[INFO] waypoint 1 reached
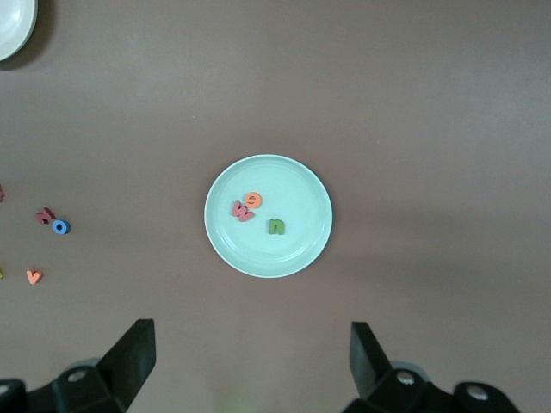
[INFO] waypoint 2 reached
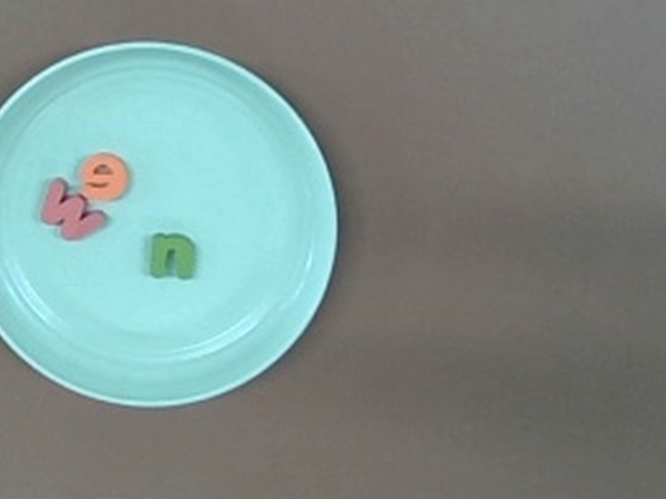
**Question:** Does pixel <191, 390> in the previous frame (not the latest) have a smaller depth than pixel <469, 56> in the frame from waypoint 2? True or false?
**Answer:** False.

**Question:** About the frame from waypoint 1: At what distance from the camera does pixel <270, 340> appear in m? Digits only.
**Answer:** 0.597

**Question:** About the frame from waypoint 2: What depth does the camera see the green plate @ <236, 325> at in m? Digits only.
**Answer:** 0.547

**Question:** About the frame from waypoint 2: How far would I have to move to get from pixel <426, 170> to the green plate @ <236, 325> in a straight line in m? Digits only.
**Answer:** 0.134

